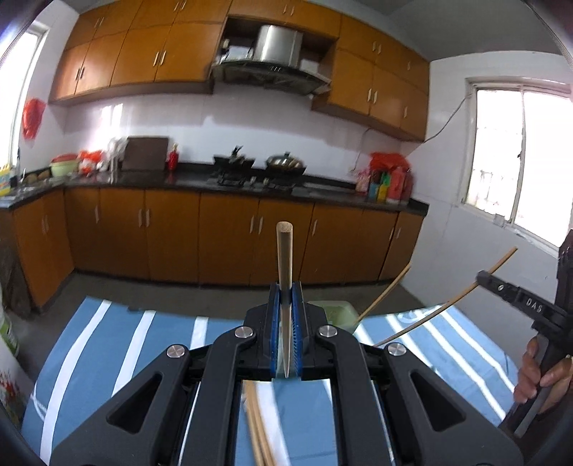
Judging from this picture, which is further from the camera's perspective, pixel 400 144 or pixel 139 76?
pixel 400 144

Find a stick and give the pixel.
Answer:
(384, 293)

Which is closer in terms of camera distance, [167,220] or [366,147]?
[167,220]

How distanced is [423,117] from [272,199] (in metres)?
1.746

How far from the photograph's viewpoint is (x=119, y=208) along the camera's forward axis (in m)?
1.150

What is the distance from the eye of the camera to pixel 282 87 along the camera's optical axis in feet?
5.122

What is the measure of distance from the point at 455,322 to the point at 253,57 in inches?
77.43

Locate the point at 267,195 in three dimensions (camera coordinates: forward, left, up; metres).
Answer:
(1.398, 0.119, 0.236)

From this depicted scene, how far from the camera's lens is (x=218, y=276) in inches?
59.87

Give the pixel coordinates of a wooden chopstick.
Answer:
(285, 258)

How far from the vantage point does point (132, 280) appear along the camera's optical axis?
4.528 ft

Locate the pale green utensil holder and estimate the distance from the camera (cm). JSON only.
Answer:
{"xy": [338, 312], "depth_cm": 38.0}

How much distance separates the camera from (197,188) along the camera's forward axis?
4.158ft

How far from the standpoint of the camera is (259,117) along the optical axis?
1.708m

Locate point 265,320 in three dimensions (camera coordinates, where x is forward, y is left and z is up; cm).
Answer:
(8.6, 0.9, -3.6)

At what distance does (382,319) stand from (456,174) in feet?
5.474

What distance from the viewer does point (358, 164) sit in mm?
2080

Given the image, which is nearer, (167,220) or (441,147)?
(167,220)

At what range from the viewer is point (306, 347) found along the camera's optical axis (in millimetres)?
71

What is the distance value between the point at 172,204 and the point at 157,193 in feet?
0.411
